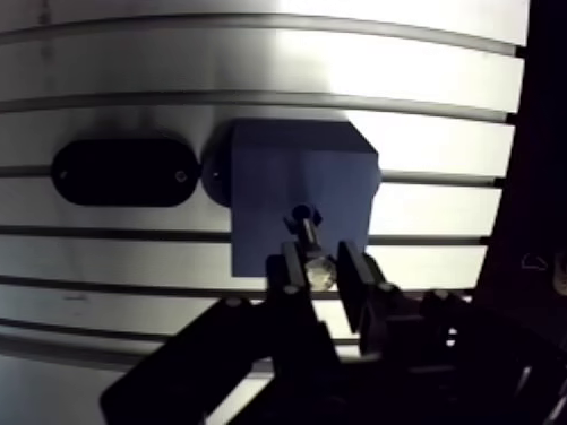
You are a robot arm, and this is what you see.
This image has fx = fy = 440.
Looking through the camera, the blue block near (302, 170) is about 21.6 centimetres away.
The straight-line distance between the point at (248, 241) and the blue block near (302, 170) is 4.8 centimetres.
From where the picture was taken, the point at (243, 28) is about 24.8 centimetres away.
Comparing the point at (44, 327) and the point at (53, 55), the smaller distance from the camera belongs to the point at (53, 55).
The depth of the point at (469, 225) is 31.7 centimetres.
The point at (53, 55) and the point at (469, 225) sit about 32.4 centimetres from each other.
